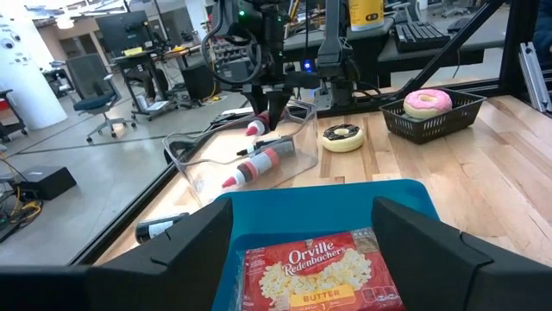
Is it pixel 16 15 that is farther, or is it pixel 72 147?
pixel 16 15

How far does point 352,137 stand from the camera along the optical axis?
1.743ft

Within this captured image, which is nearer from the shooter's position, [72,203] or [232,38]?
[232,38]

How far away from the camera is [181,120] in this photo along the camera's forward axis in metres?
4.015

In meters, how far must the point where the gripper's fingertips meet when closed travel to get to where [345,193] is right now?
0.240

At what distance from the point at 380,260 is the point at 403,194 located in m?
0.081

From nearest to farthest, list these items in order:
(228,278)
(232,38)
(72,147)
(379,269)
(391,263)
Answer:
(391,263) < (379,269) < (228,278) < (232,38) < (72,147)

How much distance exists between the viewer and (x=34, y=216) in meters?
2.440

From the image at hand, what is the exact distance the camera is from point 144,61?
4.060 meters

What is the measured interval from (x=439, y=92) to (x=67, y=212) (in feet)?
9.399

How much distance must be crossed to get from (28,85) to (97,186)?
10.323 feet

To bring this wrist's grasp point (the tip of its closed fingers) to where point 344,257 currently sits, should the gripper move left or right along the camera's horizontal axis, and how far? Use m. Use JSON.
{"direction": "right", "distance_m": 0.061}

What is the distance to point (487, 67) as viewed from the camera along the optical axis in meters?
0.786

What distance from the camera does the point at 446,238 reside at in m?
0.070

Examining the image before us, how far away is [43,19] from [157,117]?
2.522 meters

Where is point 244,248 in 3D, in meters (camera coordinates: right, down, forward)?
(-0.045, 0.119, 0.370)

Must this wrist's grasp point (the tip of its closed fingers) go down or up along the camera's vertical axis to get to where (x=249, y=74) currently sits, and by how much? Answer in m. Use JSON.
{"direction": "up", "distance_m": 0.154}

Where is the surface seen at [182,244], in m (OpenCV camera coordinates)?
(-0.023, 0.021, 0.067)

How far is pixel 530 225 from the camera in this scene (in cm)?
30.9

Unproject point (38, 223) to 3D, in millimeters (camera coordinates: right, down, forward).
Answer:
(-2024, 550, 2329)

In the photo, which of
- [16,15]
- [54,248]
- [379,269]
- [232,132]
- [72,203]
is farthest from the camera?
[16,15]

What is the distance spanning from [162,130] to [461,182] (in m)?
3.891

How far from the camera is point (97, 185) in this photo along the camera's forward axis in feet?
8.955

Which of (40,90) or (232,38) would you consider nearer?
(232,38)

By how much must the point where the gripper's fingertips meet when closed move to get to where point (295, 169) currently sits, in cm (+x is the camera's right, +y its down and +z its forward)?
(2.1, 0.2, 40.7)

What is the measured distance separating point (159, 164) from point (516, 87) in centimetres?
284.4

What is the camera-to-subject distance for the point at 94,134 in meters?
4.334
